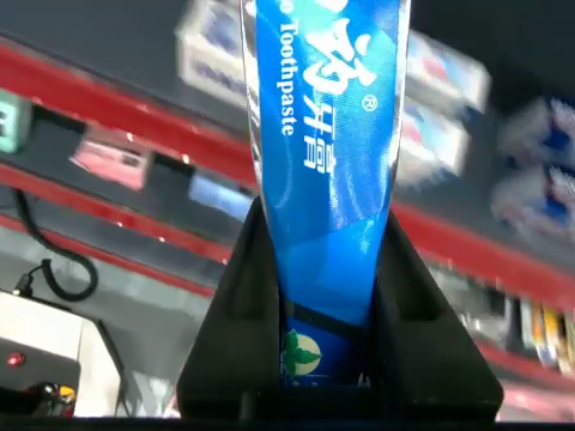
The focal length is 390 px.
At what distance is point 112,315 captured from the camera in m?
1.098

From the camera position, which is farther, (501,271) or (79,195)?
(79,195)

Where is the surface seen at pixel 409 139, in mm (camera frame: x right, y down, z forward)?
(90, -56, 288)

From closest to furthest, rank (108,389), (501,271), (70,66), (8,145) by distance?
(70,66)
(501,271)
(8,145)
(108,389)

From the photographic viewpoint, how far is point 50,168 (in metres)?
0.651

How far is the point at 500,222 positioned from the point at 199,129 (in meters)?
0.271

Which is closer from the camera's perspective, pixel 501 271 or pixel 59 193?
pixel 501 271

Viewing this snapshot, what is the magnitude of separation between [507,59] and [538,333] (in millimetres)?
616

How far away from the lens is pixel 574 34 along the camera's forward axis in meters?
0.431

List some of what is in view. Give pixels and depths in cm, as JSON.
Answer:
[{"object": "box", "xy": [430, 138], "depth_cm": 28.8}]

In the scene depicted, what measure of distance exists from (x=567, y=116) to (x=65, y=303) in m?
1.178

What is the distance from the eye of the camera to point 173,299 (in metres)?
1.132

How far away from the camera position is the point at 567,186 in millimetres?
310

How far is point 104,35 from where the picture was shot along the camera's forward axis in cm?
29.3

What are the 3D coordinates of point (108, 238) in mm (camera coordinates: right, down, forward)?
(-467, 62, 1015)

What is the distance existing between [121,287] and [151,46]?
37.35 inches

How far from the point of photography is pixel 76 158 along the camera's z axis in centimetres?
64.5

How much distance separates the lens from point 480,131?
36.8 centimetres
